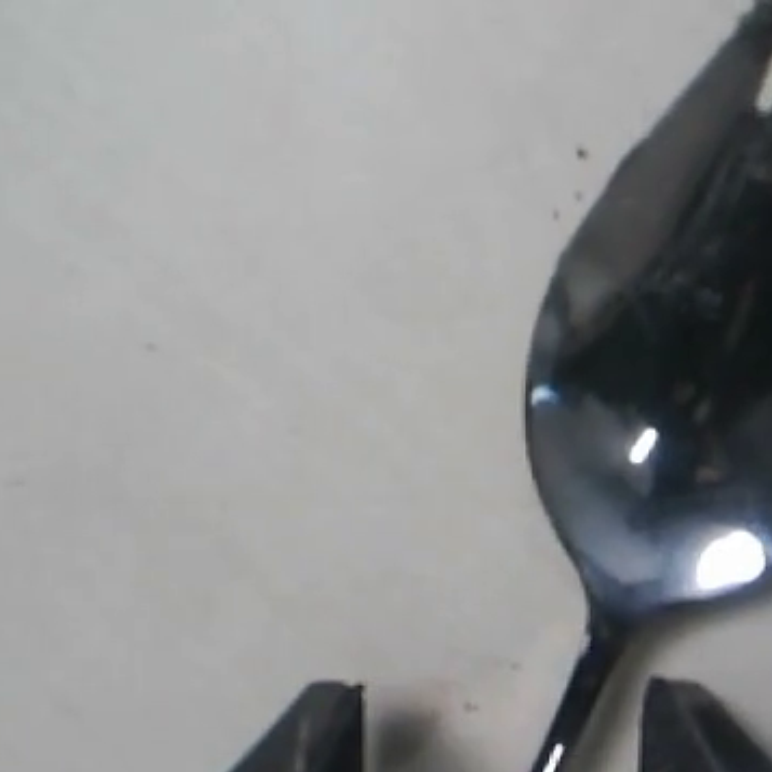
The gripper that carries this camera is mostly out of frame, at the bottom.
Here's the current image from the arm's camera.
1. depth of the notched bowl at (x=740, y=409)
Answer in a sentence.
Measured from the camera, the notched bowl at (x=740, y=409) is 4.1 inches away.
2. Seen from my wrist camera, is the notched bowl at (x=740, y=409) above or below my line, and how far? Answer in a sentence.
In the gripper's frame, the notched bowl at (x=740, y=409) sits relative to its pointing line, up or down, at 1.6 inches up.
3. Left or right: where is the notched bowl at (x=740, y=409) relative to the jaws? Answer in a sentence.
To grasp the notched bowl at (x=740, y=409), the jaws have to slide right.
